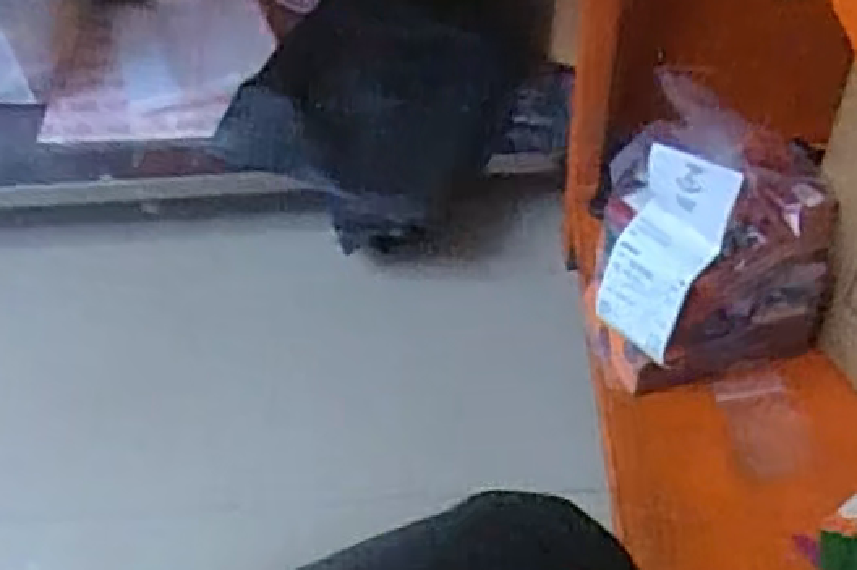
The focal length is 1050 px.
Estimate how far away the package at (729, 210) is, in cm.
96.3
